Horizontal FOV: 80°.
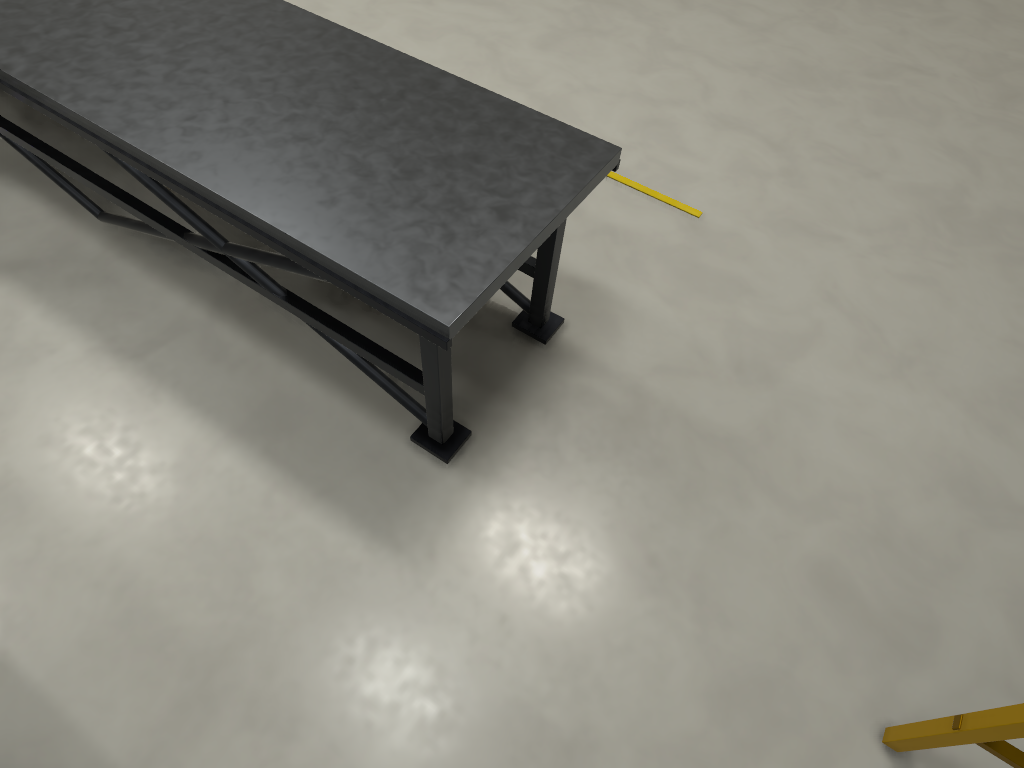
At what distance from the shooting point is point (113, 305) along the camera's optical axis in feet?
8.69

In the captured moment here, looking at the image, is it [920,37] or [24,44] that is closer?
[24,44]

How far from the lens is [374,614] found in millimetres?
2005

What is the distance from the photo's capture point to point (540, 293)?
2.53m

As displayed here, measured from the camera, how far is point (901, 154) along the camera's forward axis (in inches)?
144.71

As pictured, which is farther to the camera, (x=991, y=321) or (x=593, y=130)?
(x=593, y=130)

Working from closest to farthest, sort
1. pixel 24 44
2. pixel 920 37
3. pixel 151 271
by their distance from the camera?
pixel 24 44 → pixel 151 271 → pixel 920 37

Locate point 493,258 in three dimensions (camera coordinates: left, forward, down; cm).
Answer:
(5.1, 169.5, -34.7)

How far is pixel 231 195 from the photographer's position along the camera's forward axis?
1770 millimetres

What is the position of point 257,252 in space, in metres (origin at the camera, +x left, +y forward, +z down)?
(0.898, 2.164, -0.464)

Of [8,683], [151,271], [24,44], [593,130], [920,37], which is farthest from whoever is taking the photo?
[920,37]

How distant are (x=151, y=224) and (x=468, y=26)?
8.967ft

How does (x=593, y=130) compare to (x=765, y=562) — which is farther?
(x=593, y=130)

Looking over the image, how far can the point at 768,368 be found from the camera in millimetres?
2689

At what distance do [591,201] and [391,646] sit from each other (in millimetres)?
2358

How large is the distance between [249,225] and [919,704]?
8.352 feet

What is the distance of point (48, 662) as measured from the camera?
1.87 metres

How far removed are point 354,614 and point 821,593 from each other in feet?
5.25

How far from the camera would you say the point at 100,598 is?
1.98 meters

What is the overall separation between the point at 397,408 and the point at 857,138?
10.774 ft

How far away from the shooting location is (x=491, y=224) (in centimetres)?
177.2

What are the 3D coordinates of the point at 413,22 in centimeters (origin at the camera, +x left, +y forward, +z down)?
(67.1, 418.2, -246.4)

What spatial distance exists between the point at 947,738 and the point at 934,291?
85.61 inches
